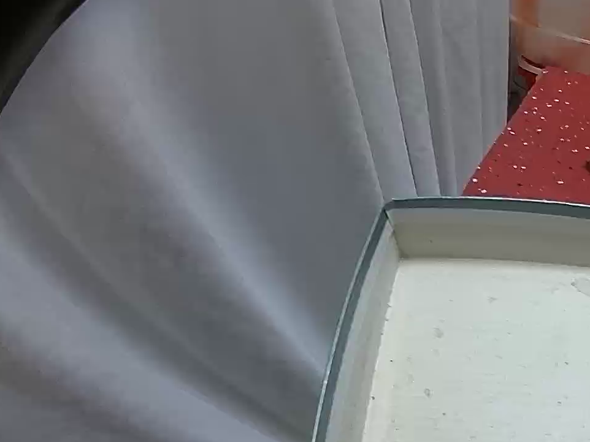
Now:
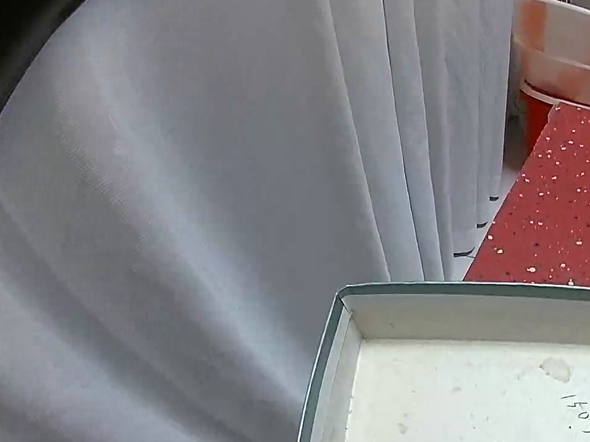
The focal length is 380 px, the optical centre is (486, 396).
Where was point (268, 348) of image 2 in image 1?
[276, 306]
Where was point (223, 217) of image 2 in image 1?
[231, 182]
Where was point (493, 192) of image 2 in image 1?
hidden
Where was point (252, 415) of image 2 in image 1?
[261, 373]
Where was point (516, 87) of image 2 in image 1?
[514, 64]
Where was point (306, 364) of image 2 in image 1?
[313, 324]
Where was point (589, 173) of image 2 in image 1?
[574, 125]
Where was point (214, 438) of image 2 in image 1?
[225, 398]
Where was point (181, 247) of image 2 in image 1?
[192, 209]
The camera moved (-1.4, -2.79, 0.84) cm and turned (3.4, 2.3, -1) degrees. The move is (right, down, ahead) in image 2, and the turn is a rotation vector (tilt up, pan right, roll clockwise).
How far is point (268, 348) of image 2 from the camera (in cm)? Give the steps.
Match in image 1: (276, 306)
Lens distortion: too large to triangulate
Estimated depth ≈ 31.3 cm
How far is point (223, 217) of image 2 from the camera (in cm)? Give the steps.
Match in image 1: (231, 182)
Lens distortion: too large to triangulate
Estimated depth ≈ 20.5 cm
